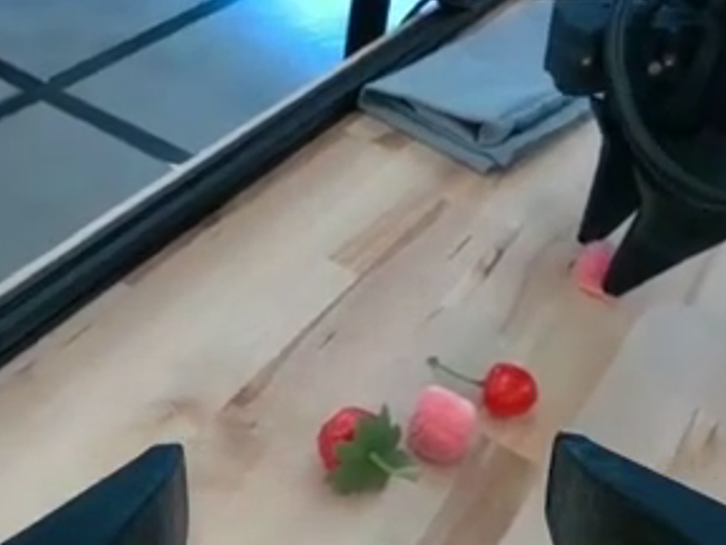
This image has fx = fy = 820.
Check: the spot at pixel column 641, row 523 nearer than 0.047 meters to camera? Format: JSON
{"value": false}
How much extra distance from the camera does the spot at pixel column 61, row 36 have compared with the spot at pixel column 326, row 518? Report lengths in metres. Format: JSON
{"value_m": 2.083}
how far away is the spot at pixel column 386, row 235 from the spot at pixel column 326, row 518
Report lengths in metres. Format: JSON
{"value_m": 0.191}
